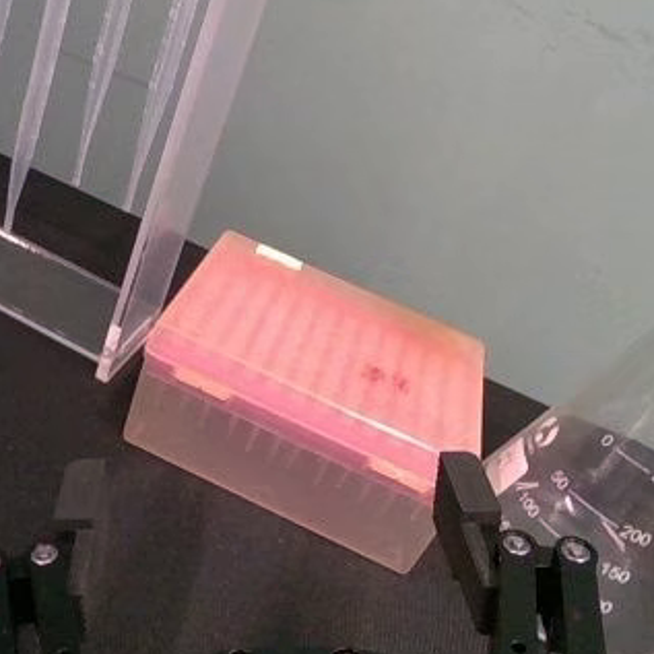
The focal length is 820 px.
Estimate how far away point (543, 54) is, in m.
0.597
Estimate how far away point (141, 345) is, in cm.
34.1
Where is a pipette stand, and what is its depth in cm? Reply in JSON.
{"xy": [27, 281], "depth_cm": 34.9}
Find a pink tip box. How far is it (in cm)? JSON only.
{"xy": [316, 397], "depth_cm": 26.2}
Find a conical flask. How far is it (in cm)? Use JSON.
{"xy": [628, 467], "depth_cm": 24.6}
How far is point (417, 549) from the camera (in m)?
0.271
